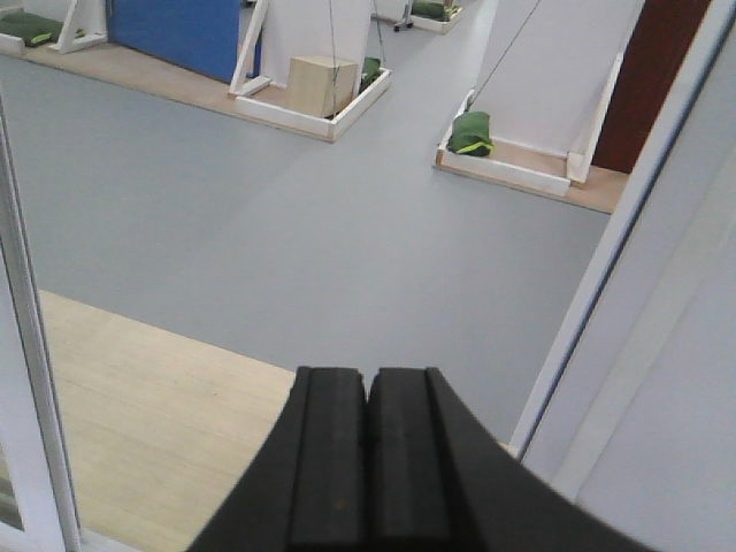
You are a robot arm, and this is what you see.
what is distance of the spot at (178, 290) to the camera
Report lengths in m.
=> Roughly 1.681 meters
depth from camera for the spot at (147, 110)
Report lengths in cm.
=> Roughly 277.6 centimeters
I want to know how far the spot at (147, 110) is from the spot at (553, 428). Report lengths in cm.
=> Roughly 270.6 centimeters
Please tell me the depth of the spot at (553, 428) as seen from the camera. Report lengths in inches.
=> Roughly 20.9 inches
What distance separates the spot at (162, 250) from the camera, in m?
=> Roughly 1.839 meters
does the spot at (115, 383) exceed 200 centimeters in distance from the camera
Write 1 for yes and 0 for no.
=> 0
